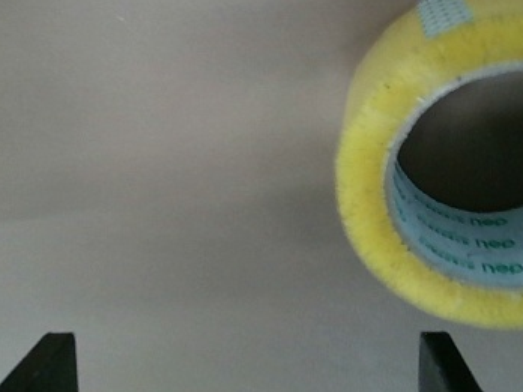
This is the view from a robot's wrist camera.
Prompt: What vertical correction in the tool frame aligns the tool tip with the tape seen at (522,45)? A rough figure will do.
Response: 0.08 metres up

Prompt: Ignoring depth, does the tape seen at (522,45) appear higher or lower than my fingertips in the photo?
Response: Higher

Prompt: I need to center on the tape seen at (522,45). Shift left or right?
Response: Right

